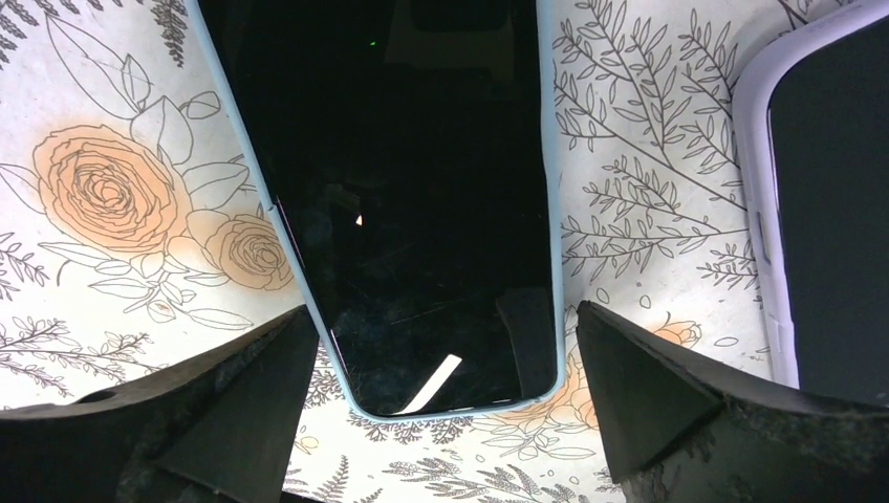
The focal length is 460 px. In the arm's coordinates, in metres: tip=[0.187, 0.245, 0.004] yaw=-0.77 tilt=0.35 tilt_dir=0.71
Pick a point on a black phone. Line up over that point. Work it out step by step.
Black phone: at (384, 86)
Where the gripper would land: (446, 312)
Gap right in the image ≈ -0.014 m
Gap up in the image ≈ 0.073 m
Image right, in the arm's axes = (cos(yaw), sin(yaw)) = (cos(-0.77), sin(-0.77)) = (0.718, -0.696)
Image up, in the arm's axes = (-sin(yaw), cos(yaw)) = (0.696, 0.718)
Move = gap right × image right + gap up × image up = -0.014 × (0.718, -0.696) + 0.073 × (0.696, 0.718) = (0.041, 0.062) m
Target = tip + move = (0.187, 0.245) + (0.041, 0.062) = (0.228, 0.307) m
Distance to move = √(0.041² + 0.062²) = 0.074 m
Lined up already (within 0.02 m)? 0.074 ≥ 0.02, so no
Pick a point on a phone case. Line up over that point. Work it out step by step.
Phone case: at (547, 128)
Where the gripper would land: (446, 312)
Gap right in the image ≈ 0.026 m
Gap up in the image ≈ 0.063 m
Image right, in the arm's axes = (cos(yaw), sin(yaw)) = (cos(-0.77), sin(-0.77)) = (0.718, -0.696)
Image up, in the arm's axes = (-sin(yaw), cos(yaw)) = (0.696, 0.718)
Move = gap right × image right + gap up × image up = 0.026 × (0.718, -0.696) + 0.063 × (0.696, 0.718) = (0.063, 0.027) m
Target = tip + move = (0.187, 0.245) + (0.063, 0.027) = (0.250, 0.272) m
Distance to move = √(0.063² + 0.027²) = 0.069 m
Lined up already (within 0.02 m)? 0.069 ≥ 0.02, so no
